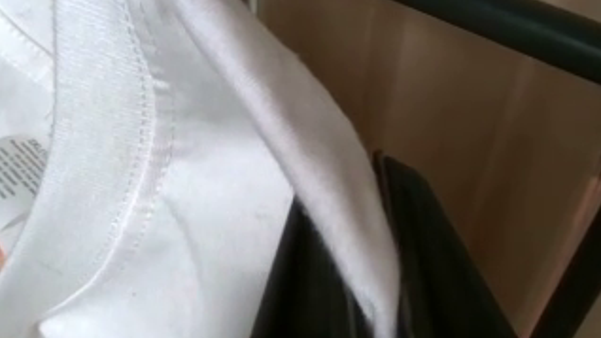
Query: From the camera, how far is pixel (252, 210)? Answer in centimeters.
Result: Pixel (252, 210) sits about 14.8 cm away.
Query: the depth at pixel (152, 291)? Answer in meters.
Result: Close to 0.165 m.
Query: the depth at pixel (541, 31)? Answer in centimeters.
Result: Maybe 25.8 cm.
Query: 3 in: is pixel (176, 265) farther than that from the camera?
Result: Yes
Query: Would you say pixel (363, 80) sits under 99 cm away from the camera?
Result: Yes
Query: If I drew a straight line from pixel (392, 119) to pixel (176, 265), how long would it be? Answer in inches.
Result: It's about 18.6 in.
